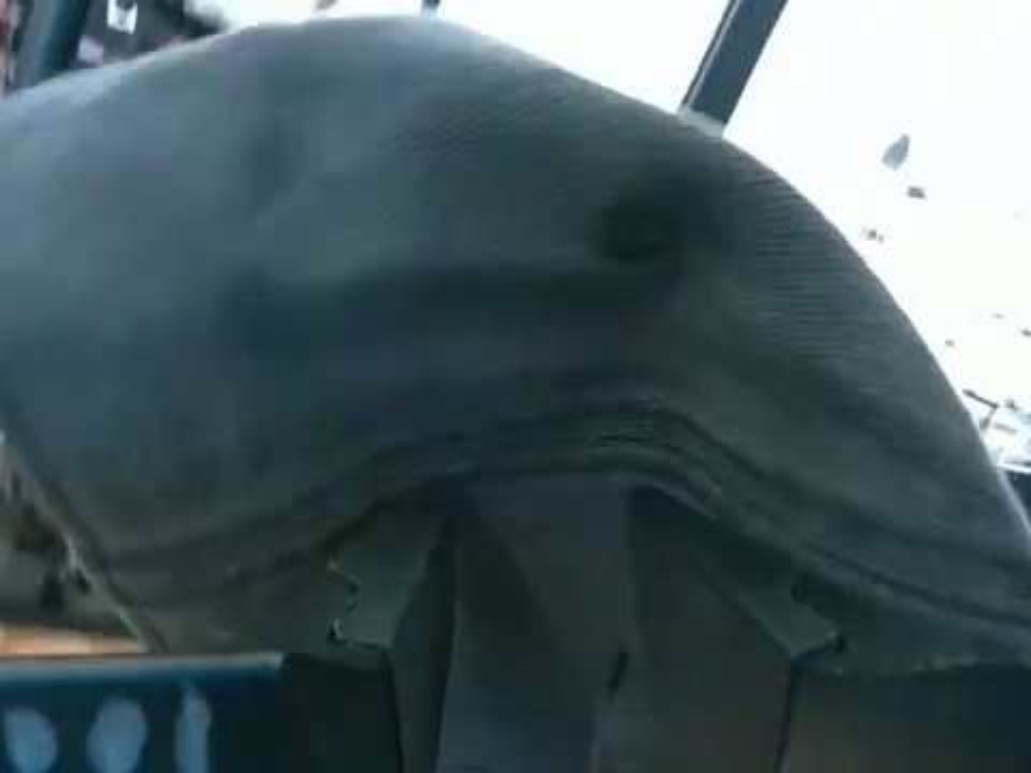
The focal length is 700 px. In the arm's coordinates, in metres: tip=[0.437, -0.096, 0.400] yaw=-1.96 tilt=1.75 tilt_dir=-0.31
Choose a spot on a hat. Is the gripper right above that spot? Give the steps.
Hat: pixel (437, 342)
Where the gripper would land: (496, 632)
Offset right in the image ≈ -0.026 m
Offset up in the image ≈ -0.010 m (as if seen from straight overhead; perspective puts the point's pixel above the landing spot)
Image right, in the arm's axes = (cos(yaw), sin(yaw)) = (cos(-1.96), sin(-1.96)) = (-0.379, -0.925)
Image up, in the arm's axes = (-sin(yaw), cos(yaw)) = (0.925, -0.379)
Move = offset right * image right + offset up * image up = -0.026 * (-0.379, -0.925) + (-0.010) * (0.925, -0.379) = (0.001, 0.028) m
Goal = tip + move = (0.437, -0.096) + (0.001, 0.028) = (0.438, -0.068) m
Distance to move = sqrt(0.001^2 + 0.028^2) = 0.028 m
Lined up (within 0.02 m)? 0.028 >= 0.02, so no
